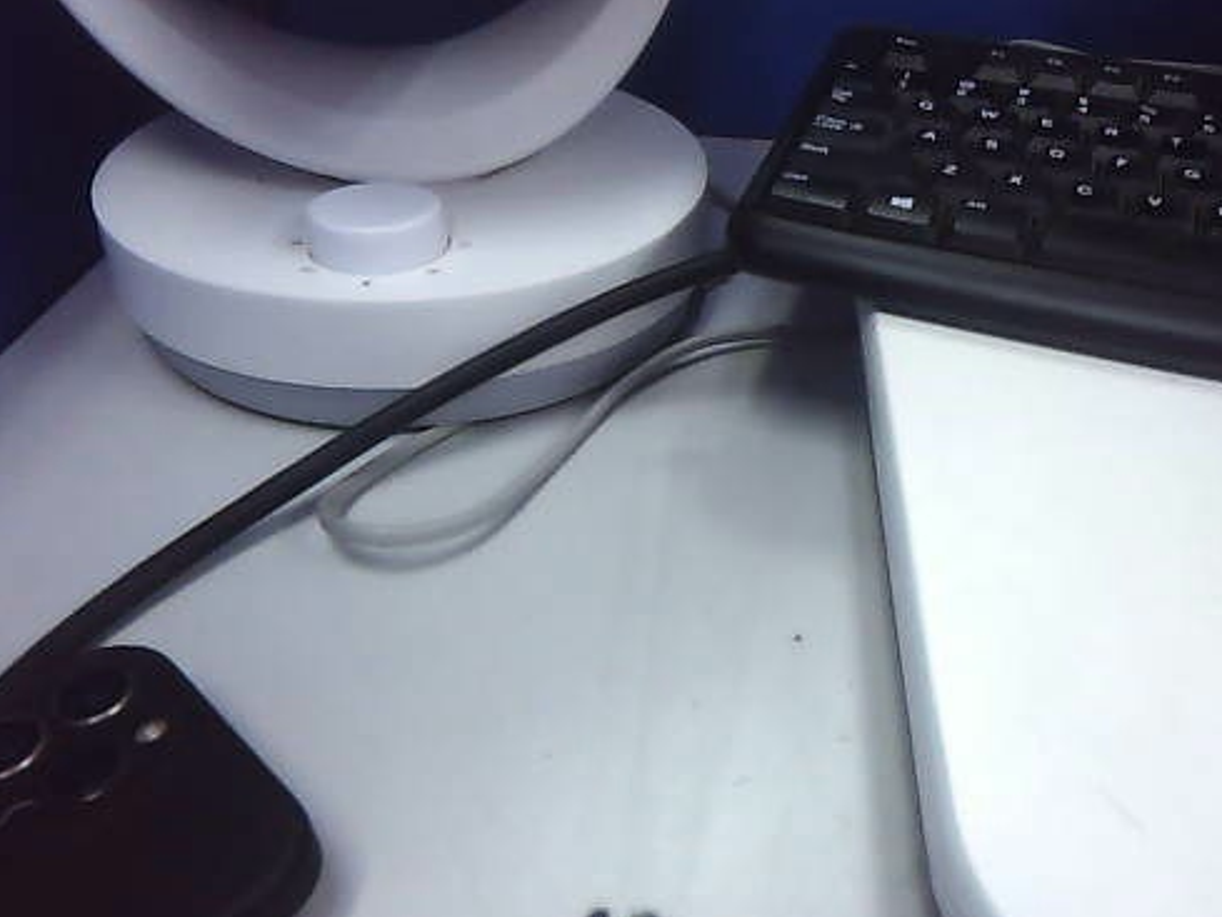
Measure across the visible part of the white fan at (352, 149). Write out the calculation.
True size ~ 20.0 cm
Edges: (116, 149), (700, 149)
Apparent size = 700 - 116 = 584 px
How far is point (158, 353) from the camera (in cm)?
38.6
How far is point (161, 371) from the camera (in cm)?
37.7
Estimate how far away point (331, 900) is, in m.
0.222
